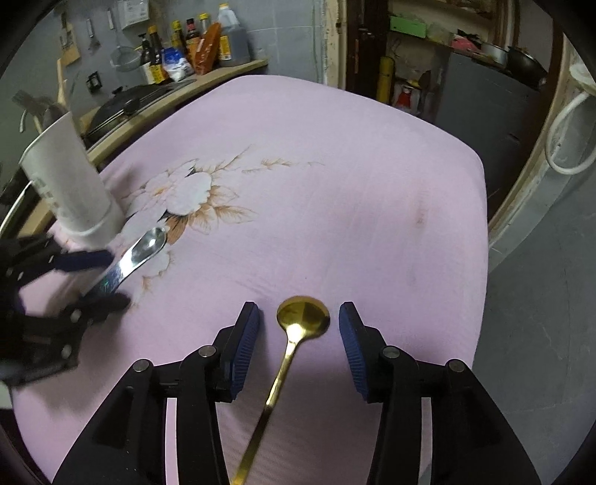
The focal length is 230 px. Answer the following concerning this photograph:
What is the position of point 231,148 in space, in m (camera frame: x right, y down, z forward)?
(-0.068, -0.107, 0.221)

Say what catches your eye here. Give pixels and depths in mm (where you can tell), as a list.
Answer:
- gold spoon (294, 335): 119 mm
- grey floor (539, 298)
- black pan (119, 108)

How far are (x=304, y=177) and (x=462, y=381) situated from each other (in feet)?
0.586

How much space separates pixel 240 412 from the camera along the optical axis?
0.317 feet

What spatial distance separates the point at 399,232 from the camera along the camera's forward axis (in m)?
0.150

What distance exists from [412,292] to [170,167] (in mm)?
262

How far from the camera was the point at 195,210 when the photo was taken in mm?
179

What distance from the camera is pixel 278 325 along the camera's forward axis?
0.406ft

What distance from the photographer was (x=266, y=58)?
577 millimetres

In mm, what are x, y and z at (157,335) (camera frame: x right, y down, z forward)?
(-91, 57, 123)

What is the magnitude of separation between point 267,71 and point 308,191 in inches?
28.75

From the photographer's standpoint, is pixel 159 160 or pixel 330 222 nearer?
pixel 330 222

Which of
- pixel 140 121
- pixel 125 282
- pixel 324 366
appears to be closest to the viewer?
pixel 324 366

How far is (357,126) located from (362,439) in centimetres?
28.4

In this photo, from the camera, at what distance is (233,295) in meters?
0.137

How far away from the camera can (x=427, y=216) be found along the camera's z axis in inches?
6.09

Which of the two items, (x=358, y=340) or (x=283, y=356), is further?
(x=283, y=356)

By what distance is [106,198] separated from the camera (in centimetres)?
16.6
